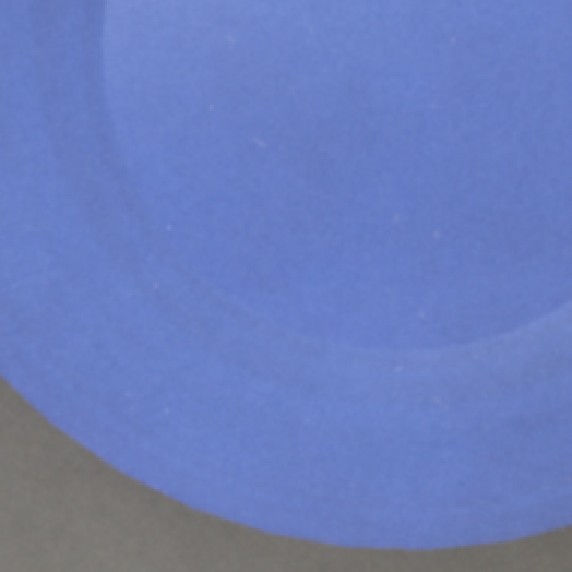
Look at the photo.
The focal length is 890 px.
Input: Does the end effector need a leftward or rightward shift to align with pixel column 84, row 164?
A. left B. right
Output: A
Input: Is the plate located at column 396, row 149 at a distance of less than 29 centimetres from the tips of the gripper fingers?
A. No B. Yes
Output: B
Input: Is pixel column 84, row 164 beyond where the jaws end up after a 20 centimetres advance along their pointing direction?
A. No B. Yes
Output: A
